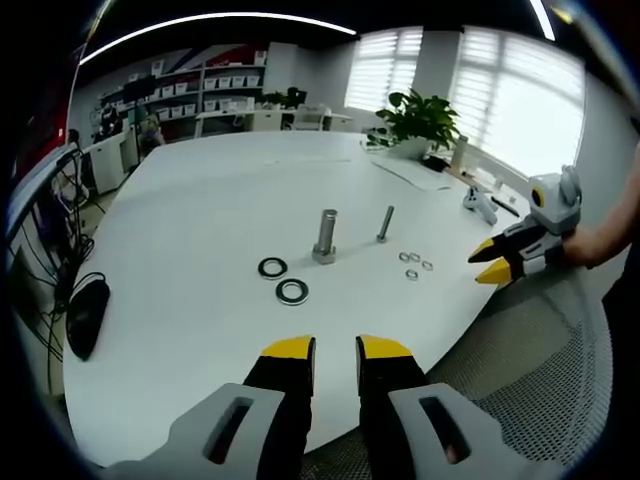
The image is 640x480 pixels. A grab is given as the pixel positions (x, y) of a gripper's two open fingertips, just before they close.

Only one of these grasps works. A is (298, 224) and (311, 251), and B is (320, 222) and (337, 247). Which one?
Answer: B

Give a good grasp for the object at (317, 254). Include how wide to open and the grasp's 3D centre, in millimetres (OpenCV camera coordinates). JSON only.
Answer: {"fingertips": [[301, 231], [349, 240]], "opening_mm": 59, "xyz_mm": [-9, -10, 257]}

